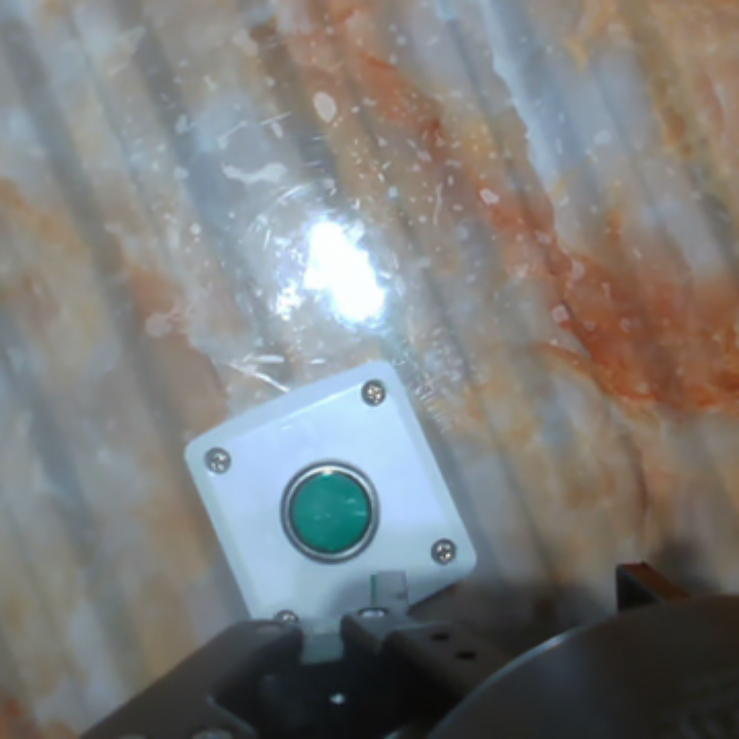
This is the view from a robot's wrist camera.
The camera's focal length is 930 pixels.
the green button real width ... 23 mm.
